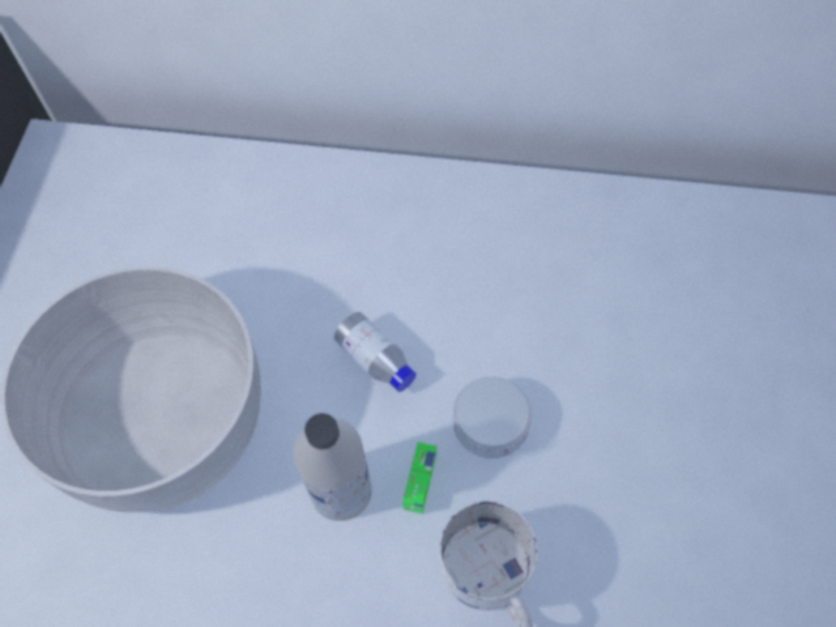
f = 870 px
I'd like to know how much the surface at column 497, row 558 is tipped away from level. 0 deg
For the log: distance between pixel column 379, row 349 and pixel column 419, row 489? 160 mm
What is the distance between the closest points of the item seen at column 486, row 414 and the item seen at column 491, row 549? 68 mm
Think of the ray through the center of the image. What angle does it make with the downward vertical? 28 deg
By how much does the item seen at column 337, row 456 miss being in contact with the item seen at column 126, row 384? 65 mm
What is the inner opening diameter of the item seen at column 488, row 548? 90 mm
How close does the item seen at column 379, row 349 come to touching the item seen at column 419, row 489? 64 mm
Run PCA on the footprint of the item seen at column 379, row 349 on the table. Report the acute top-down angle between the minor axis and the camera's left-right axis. 42 deg
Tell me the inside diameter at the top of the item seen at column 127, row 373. 242 mm
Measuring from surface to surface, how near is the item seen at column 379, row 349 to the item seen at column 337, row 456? 88 mm
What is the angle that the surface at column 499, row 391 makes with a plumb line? 90 deg
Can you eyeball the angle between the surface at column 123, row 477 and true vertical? 90 deg
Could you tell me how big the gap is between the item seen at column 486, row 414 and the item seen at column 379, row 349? 53 mm
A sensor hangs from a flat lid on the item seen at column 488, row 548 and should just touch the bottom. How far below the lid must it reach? 70 mm
